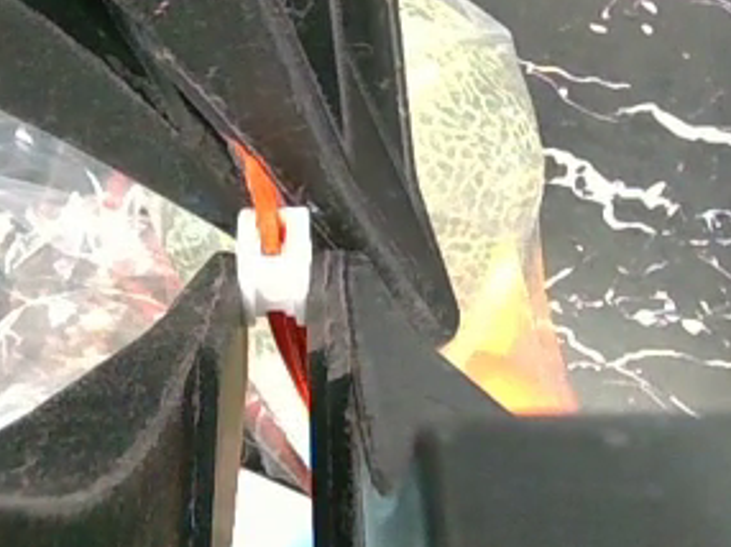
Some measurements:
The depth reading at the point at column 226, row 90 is 133mm.
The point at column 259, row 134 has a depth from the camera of 138mm.
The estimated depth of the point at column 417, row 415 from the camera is 86mm.
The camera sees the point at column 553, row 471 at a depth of 35mm.
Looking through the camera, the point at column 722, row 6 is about 486mm away.
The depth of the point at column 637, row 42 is 483mm.
